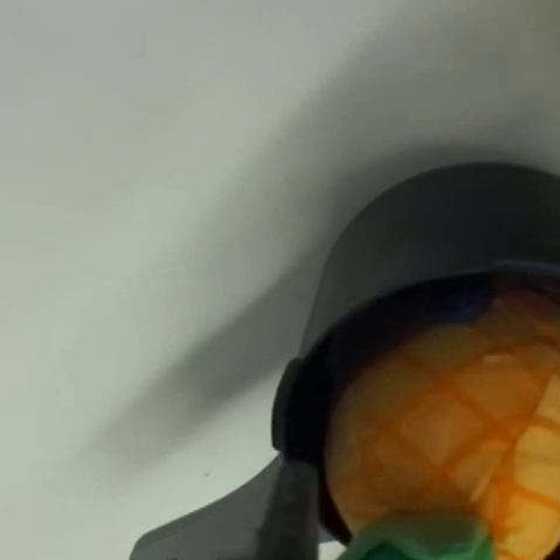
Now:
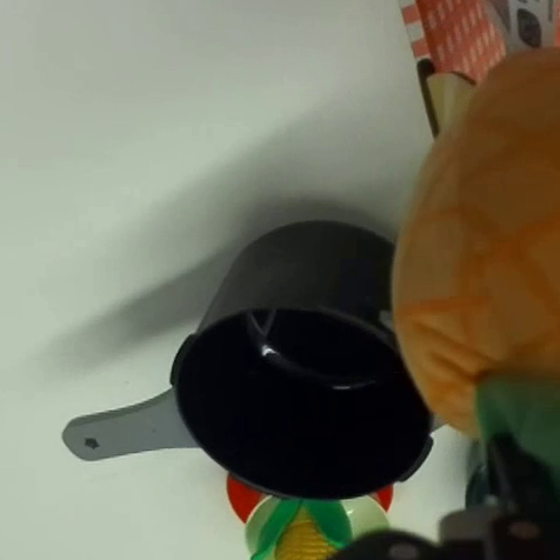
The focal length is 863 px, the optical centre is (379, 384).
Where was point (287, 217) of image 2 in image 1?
[392, 178]
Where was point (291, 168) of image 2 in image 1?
[386, 103]
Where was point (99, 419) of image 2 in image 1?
[178, 529]
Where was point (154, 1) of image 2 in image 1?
out of view
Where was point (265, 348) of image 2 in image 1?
hidden
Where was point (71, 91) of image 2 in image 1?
[54, 57]
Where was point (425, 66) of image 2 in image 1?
out of view
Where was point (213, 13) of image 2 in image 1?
out of view
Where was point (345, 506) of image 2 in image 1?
out of view
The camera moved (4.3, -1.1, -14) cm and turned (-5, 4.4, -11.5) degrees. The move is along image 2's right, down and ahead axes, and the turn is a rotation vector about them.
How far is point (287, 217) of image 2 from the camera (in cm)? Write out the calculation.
In image 1: (392, 178)
Lens distortion: small
Without the rotation = (392, 178) rotated by (5, -4.4, 11.5) degrees = (375, 97)
Parallax in y = 97 - 217 = -120 px
Pixels from centre = 97 - 384 = -287 px
Depth = (focal length · move down - pixels from centre · move ahead) / parallax = (863 · (-1.1) - (-287) · (-14)) / (-120) = (-949.3 - 4018) / (-120) = -4967.3 / (-120) = 41.4 cm
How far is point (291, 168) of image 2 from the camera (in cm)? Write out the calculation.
In image 1: (386, 103)
Lens distortion: small
Without the rotation = (386, 103) rotated by (5, -4.4, 11.5) degrees = (385, 18)
Parallax in y = 18 - 168 = -150 px
Pixels from centre = 18 - 384 = -366 px
Depth = (focal length · move down - pixels from centre · move ahead) / parallax = (863 · (-1.1) - (-366) · (-14)) / (-150) = (-949.3 - 5124) / (-150) = -6073.3 / (-150) = 40.5 cm
